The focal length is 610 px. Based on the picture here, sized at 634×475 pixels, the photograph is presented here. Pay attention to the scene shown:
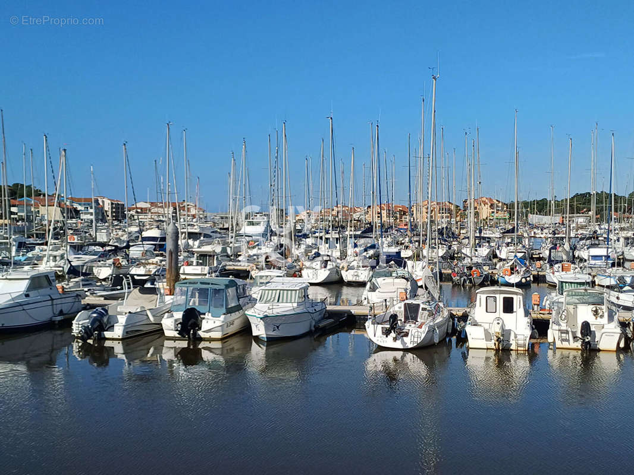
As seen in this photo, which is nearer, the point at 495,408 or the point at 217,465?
the point at 217,465

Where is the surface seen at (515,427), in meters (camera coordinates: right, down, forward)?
(5.23, 5.01, 16.06)

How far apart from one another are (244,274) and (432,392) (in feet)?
103

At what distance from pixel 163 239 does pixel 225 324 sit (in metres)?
40.9

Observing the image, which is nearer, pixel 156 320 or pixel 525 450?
pixel 525 450

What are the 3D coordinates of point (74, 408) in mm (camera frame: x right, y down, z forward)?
(-7006, 4948, 17562)

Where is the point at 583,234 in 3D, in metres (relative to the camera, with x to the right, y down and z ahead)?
(34.80, -0.35, 79.62)

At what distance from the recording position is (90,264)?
46375 millimetres

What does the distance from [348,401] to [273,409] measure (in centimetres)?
232

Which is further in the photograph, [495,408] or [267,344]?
[267,344]

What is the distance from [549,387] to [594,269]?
27263 millimetres

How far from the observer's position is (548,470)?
44.5 feet

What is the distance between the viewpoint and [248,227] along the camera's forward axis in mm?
71688

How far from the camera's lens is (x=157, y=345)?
25.0 meters

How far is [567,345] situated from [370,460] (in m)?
12.3

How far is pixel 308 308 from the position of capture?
2731cm

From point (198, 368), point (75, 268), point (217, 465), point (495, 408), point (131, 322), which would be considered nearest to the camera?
point (217, 465)

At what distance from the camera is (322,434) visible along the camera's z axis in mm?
15594

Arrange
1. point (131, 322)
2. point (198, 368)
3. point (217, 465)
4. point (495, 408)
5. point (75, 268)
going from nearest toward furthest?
point (217, 465)
point (495, 408)
point (198, 368)
point (131, 322)
point (75, 268)

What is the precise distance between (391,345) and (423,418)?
6.90m

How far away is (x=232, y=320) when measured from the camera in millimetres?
25953

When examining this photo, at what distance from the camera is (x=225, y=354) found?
23578mm

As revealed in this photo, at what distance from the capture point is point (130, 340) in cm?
2567
